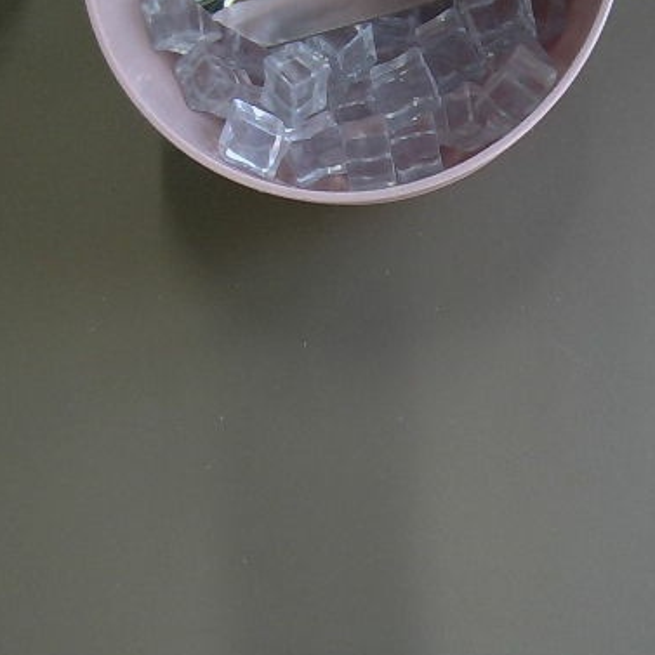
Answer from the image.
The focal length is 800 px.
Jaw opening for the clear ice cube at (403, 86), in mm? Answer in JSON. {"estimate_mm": 27}
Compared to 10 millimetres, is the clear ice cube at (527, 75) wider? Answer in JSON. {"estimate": true}
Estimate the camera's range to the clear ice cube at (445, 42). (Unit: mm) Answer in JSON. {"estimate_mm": 322}
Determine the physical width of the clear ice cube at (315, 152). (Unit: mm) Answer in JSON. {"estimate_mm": 23}
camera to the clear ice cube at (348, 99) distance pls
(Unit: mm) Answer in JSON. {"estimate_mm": 328}
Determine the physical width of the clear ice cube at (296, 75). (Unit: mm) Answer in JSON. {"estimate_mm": 26}
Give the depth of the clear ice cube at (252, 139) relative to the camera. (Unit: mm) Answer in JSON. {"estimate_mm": 321}
